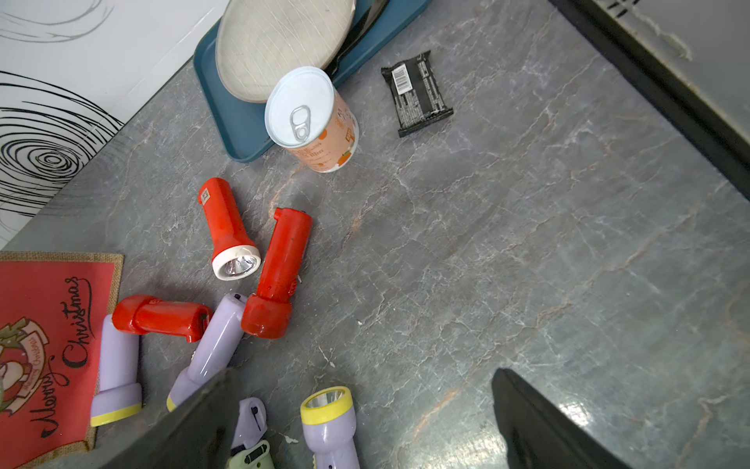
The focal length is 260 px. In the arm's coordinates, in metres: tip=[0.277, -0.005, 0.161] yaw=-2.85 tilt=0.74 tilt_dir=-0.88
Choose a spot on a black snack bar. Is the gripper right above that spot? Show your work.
Black snack bar: pixel (418, 98)
Spot straight below the gripper: (423, 329)
Error right in the picture ≈ 0.004 m
Error up in the picture ≈ 0.204 m
Picture right, in the arm's axes = (cos(yaw), sin(yaw)) = (cos(-2.85), sin(-2.85)) = (-0.958, -0.287)
Picture up, in the arm's axes = (-sin(yaw), cos(yaw)) = (0.287, -0.958)
Move = error right * picture right + error up * picture up = 0.004 * (-0.958, -0.287) + 0.204 * (0.287, -0.958) = (0.055, -0.197) m
New position = tip + move = (0.277, -0.005) + (0.055, -0.197) = (0.332, -0.202) m
Length of the move = sqrt(0.055^2 + (-0.197)^2) = 0.205 m
Lined up (within 0.02 m)? 0.205 >= 0.02, so no
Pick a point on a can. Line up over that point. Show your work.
Can: pixel (311, 122)
Spot straight below the gripper: (423, 329)
Error right in the picture ≈ -0.088 m
Error up in the picture ≈ 0.170 m
Picture right, in the arm's axes = (cos(yaw), sin(yaw)) = (cos(-2.85), sin(-2.85)) = (-0.958, -0.287)
Picture up, in the arm's axes = (-sin(yaw), cos(yaw)) = (0.287, -0.958)
Move = error right * picture right + error up * picture up = -0.088 * (-0.958, -0.287) + 0.170 * (0.287, -0.958) = (0.133, -0.138) m
New position = tip + move = (0.277, -0.005) + (0.133, -0.138) = (0.410, -0.143) m
Length of the move = sqrt(0.133^2 + (-0.138)^2) = 0.192 m
Lined up to begin with (within 0.02 m)? 0.192 >= 0.02, so no
